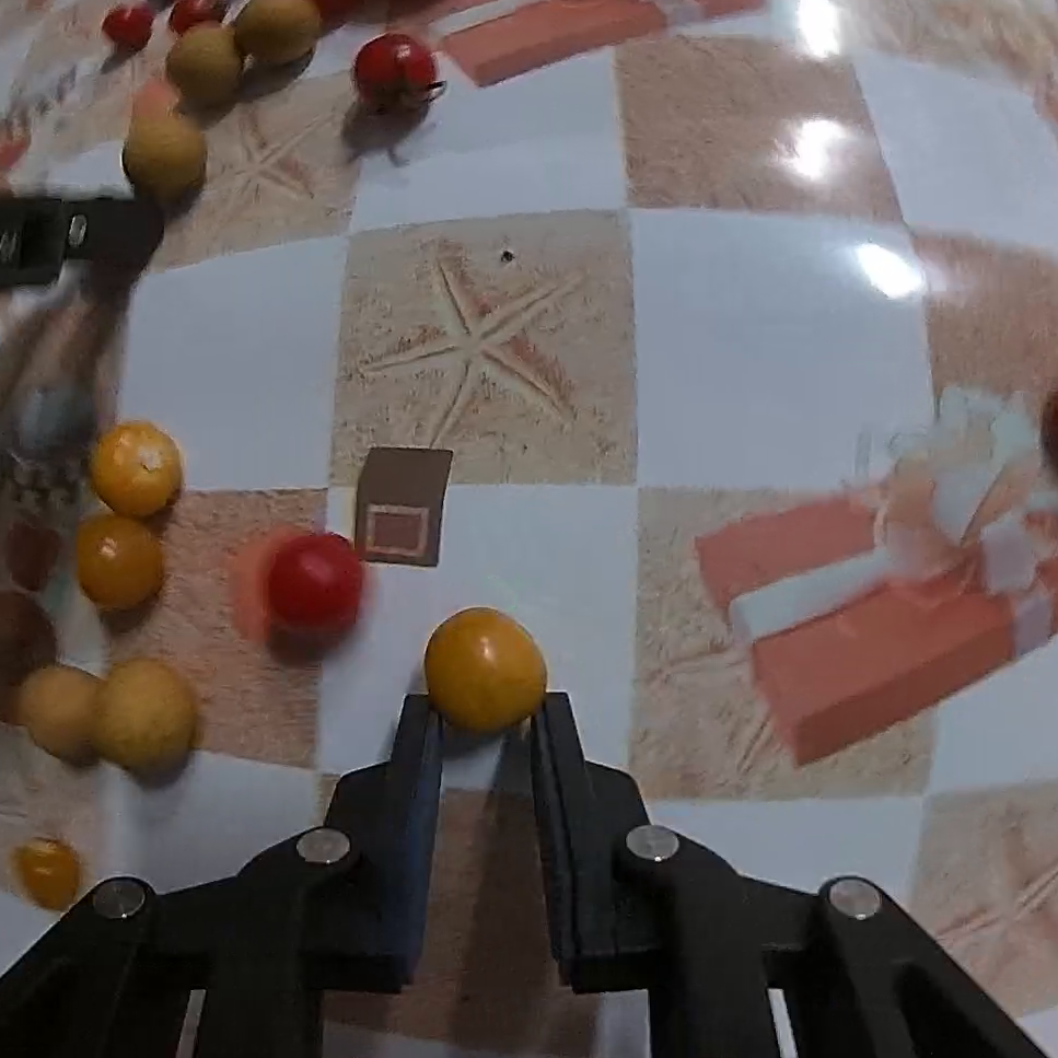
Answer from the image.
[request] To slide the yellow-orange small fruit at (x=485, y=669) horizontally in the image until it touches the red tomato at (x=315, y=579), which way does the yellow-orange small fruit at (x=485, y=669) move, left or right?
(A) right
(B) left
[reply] B
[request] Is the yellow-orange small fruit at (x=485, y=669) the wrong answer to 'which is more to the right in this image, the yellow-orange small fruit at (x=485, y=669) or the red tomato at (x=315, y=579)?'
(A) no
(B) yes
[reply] A
